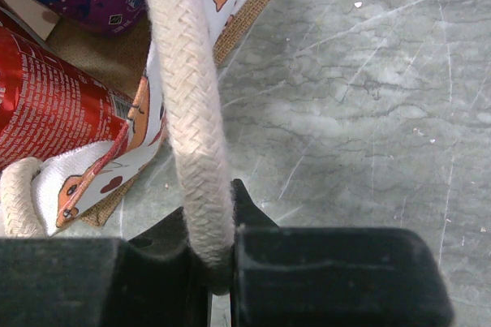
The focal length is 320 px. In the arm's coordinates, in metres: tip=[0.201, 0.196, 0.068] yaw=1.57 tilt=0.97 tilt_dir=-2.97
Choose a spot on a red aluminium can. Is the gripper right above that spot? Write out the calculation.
Red aluminium can: pixel (37, 107)
Spot straight below the gripper: (255, 178)
Error right in the picture ≈ -0.073 m
Error up in the picture ≈ 0.032 m
Picture right, in the arm's axes = (cos(yaw), sin(yaw)) = (cos(1.57), sin(1.57)) = (0.001, 1.000)
Picture up, in the arm's axes = (-sin(yaw), cos(yaw)) = (-1.000, 0.001)
Move = error right * picture right + error up * picture up = -0.073 * (0.001, 1.000) + 0.032 * (-1.000, 0.001) = (-0.032, -0.073) m
Goal = tip + move = (0.201, 0.196) + (-0.032, -0.073) = (0.169, 0.123) m
Length of the move = sqrt((-0.032)^2 + (-0.073)^2) = 0.080 m
Lined up (within 0.02 m)? 0.080 >= 0.02, so no
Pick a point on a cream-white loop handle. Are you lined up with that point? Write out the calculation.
Cream-white loop handle: pixel (23, 223)
Spot straight below the gripper: (255, 178)
Error right in the picture ≈ -0.053 m
Error up in the picture ≈ -0.012 m
Picture right, in the arm's axes = (cos(yaw), sin(yaw)) = (cos(1.57), sin(1.57)) = (0.001, 1.000)
Picture up, in the arm's axes = (-sin(yaw), cos(yaw)) = (-1.000, 0.001)
Move = error right * picture right + error up * picture up = -0.053 * (0.001, 1.000) + (-0.012) * (-1.000, 0.001) = (0.012, -0.053) m
Goal = tip + move = (0.201, 0.196) + (0.012, -0.053) = (0.213, 0.143) m
Length of the move = sqrt(0.012^2 + (-0.053)^2) = 0.054 m
Lined up (within 0.02 m)? 0.054 >= 0.02, so no
